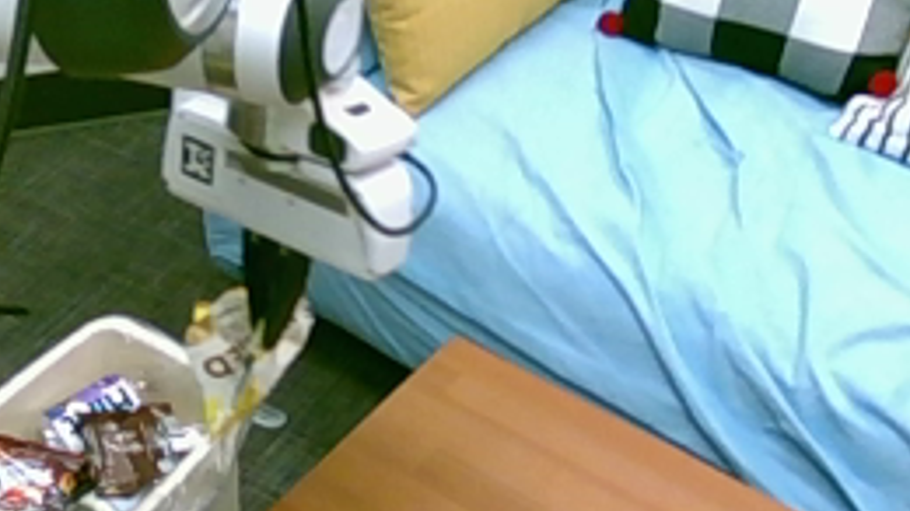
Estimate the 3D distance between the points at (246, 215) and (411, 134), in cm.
14.1
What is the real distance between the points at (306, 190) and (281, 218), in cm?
3.2
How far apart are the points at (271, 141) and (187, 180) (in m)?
0.118
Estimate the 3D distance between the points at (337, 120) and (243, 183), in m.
0.111
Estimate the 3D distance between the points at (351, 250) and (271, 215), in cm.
7.2
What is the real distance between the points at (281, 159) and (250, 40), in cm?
15.3
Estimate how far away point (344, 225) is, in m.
0.913
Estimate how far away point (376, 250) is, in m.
0.900
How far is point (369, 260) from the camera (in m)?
0.910
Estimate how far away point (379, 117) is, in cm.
89.0
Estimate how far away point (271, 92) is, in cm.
79.0
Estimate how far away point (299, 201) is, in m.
0.931
